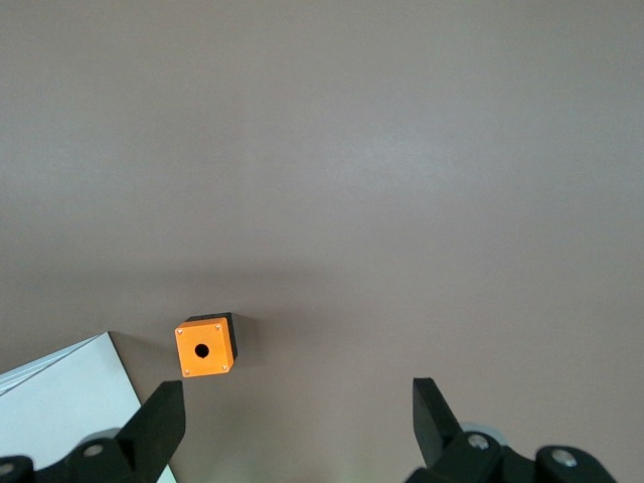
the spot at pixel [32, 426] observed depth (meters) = 0.45
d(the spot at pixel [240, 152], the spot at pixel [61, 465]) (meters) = 0.55
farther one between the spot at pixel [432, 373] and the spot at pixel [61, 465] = spot at pixel [432, 373]
